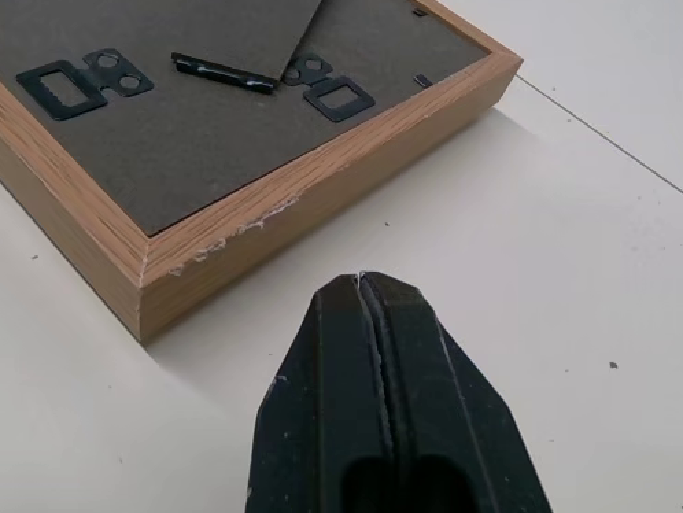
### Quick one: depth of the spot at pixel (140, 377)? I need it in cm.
13.3

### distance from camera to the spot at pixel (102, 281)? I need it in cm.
12.5

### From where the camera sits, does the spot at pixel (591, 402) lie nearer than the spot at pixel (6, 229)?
no

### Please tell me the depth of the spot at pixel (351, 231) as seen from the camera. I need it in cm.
18.7

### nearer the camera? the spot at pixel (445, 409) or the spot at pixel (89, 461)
spot at pixel (445, 409)

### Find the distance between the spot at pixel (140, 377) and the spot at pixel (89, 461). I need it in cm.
2.2

